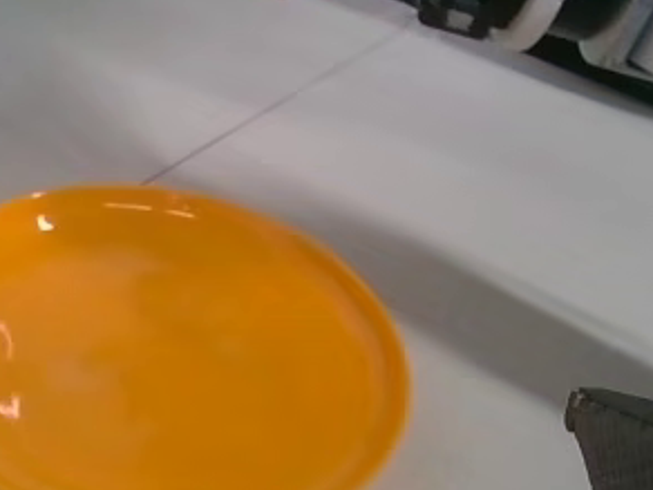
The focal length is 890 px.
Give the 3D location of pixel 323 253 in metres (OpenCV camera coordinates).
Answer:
(-0.002, 0.004, 0.398)

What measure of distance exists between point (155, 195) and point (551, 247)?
22.0cm

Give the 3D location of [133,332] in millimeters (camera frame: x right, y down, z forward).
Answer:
(-79, 35, 354)

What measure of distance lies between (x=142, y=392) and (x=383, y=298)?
0.456 ft

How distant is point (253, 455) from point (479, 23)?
0.18 m

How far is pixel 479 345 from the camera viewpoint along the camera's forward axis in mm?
414

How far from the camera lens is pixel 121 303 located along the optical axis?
0.37 m

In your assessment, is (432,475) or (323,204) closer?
(432,475)

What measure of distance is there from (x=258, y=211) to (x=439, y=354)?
0.12 metres

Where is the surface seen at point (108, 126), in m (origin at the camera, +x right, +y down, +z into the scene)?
(-0.121, -0.066, 0.489)

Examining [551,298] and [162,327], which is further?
[551,298]

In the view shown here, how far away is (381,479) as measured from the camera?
329mm

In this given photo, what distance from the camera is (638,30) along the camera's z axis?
1.199ft

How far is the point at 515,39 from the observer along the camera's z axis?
1.178 feet

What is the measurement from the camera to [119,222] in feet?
1.30

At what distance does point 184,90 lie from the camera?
54.5 centimetres

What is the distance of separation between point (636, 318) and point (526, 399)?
0.339 feet

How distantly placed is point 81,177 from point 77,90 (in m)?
0.09

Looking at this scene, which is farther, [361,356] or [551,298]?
[551,298]

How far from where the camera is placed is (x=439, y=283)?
1.462ft

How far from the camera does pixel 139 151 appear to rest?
47.7cm
